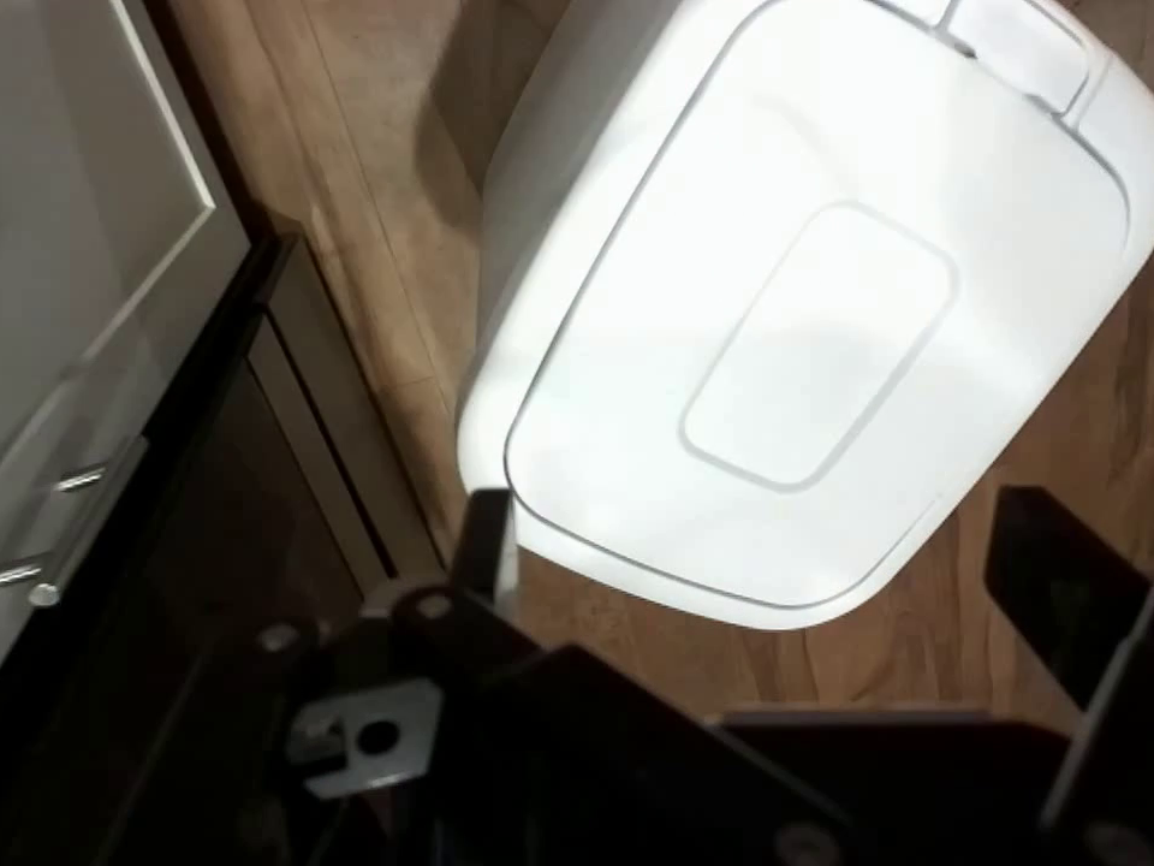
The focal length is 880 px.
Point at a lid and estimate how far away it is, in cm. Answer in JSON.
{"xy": [848, 292], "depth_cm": 46.6}
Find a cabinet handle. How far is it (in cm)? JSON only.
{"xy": [52, 567], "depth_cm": 38.4}
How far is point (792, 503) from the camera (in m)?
0.53
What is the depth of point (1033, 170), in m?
0.45
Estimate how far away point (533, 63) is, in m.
0.95
